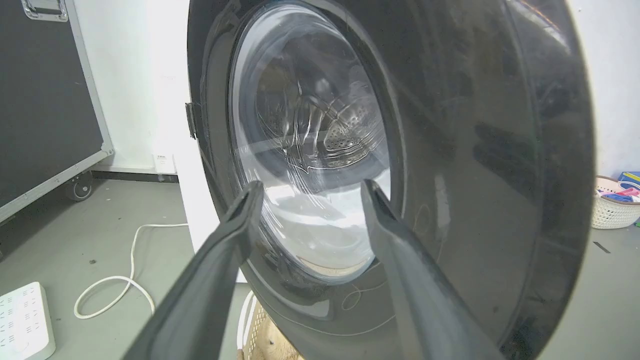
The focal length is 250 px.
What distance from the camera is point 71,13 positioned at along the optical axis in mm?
798

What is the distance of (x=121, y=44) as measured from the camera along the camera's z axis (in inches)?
34.36

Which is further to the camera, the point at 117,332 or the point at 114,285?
the point at 114,285

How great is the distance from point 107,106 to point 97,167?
0.31 metres

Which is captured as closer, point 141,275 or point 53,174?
point 141,275

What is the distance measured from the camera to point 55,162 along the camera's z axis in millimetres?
809

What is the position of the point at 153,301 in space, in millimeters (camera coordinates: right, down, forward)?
(-421, 328, 611)

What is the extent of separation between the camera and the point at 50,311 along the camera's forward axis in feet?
1.85

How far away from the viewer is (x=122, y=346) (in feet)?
1.68

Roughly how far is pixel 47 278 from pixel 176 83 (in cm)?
72.7

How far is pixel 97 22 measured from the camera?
0.84 m

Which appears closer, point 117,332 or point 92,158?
point 117,332

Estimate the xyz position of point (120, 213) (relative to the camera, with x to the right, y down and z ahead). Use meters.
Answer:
(-0.756, 0.152, 0.916)

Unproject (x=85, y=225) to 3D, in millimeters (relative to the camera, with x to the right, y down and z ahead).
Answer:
(-838, 185, 849)

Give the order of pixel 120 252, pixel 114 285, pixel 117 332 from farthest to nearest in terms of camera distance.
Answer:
pixel 120 252, pixel 114 285, pixel 117 332

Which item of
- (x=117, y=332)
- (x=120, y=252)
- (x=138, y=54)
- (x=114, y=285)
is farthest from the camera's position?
(x=138, y=54)

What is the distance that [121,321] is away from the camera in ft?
1.84

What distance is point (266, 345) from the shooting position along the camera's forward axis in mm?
446

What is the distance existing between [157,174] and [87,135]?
0.966 feet

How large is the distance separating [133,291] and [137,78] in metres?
0.78

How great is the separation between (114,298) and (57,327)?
0.12 meters

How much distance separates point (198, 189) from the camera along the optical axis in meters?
0.51

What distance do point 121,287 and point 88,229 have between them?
1.165 ft
